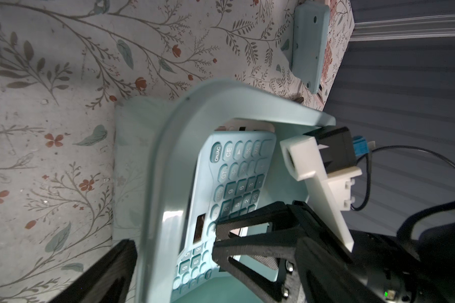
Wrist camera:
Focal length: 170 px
teleop check: sideways distance from claw to the calculator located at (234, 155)? A rough figure will do. Reply in plain English.
=> Just about 2 centimeters to the right.
Along the approach axis only, how far from the fingertips to the calculator? A rough figure will do. Reply in plain English.
=> About 9 centimeters.
Report the calculator's offset above or below the gripper's aim line in the gripper frame. A rough figure will do. Reply in plain English.
=> About 1 centimeter up.
